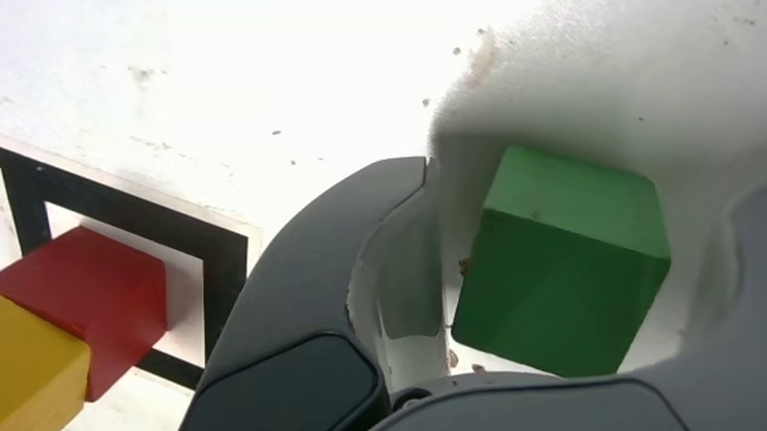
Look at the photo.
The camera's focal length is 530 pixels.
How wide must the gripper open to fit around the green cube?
approximately 0.039 meters
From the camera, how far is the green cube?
approximately 0.113 meters
